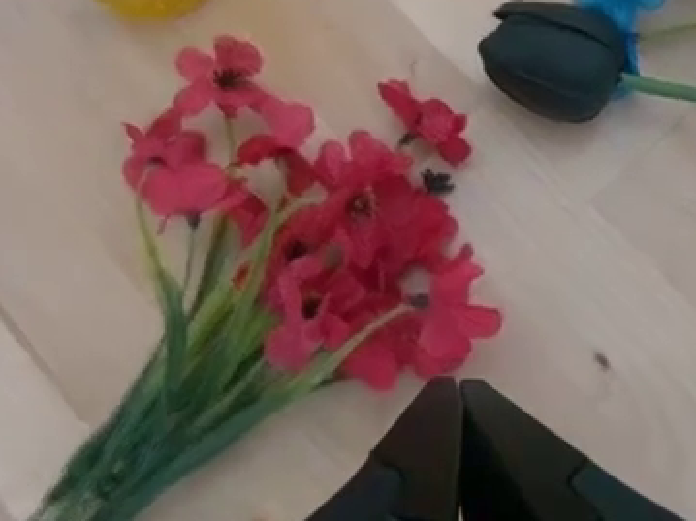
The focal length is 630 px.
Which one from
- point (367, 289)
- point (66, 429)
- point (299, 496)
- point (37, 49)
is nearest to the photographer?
point (367, 289)

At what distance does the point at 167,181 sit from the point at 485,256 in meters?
0.110

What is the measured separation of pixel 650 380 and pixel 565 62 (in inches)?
4.17

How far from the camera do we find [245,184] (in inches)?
8.37

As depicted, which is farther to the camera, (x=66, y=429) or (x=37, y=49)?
(x=37, y=49)

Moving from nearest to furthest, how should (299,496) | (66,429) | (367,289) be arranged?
(367,289)
(299,496)
(66,429)

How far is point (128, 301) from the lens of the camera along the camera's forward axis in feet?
0.800

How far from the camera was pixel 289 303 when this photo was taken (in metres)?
0.194

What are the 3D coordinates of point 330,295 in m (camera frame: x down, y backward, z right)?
(0.011, -0.193, -0.005)

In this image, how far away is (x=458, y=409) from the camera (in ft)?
0.285

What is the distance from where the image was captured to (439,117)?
204 mm

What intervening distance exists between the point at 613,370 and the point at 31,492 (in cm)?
21.9

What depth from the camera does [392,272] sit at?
0.673ft

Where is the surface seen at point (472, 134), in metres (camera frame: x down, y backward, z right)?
(-0.045, -0.222, 0.044)

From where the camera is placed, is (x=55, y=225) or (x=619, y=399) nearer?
(x=619, y=399)

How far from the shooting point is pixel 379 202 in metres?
0.205

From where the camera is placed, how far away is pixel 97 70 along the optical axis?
0.260 meters

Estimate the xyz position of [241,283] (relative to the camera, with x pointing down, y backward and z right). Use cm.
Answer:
(0.8, -20.6, -3.4)

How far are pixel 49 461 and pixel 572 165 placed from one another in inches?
8.73

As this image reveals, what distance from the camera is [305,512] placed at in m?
0.219

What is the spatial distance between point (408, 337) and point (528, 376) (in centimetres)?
4.8

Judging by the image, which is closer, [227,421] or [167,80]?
[227,421]

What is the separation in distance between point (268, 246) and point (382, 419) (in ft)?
0.236
